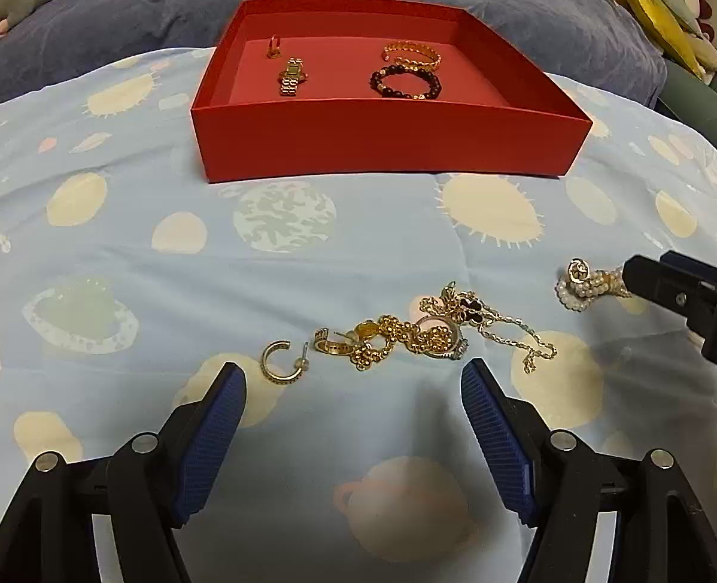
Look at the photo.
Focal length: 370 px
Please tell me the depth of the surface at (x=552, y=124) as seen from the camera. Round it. 18 centimeters
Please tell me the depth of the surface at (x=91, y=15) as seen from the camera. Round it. 47 centimeters
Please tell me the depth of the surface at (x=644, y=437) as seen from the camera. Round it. 13 centimeters
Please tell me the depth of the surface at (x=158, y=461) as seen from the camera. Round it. 7 centimeters
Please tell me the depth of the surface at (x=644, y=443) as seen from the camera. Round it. 13 centimeters
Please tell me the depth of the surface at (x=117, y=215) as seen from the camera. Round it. 17 centimeters
